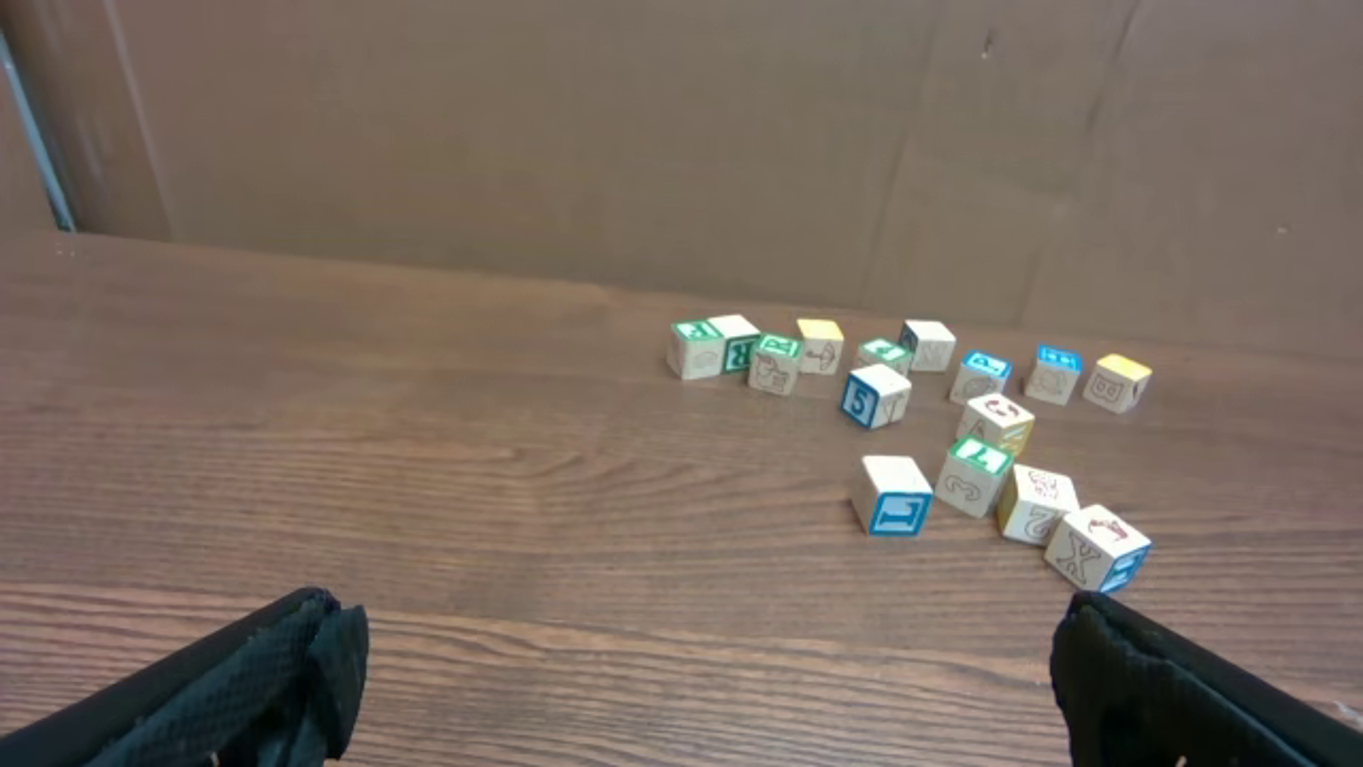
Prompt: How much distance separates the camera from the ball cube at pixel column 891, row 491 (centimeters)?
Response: Roughly 35.3 cm

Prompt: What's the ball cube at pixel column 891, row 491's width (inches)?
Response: Roughly 1.6 in

